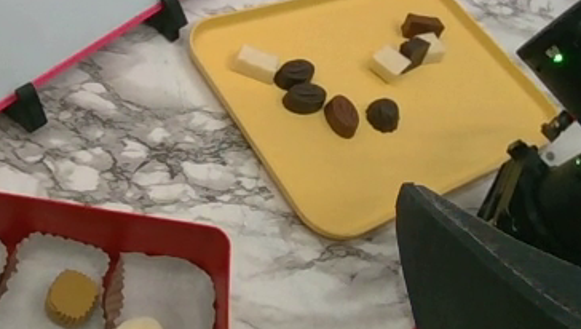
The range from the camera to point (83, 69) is 51 cm.
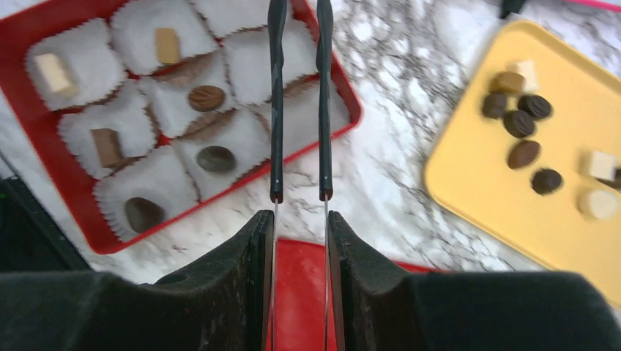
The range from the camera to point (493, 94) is 33 cm.
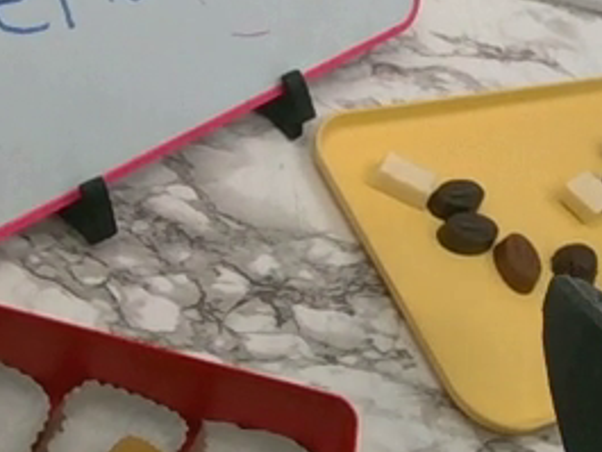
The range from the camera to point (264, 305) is 51 cm.
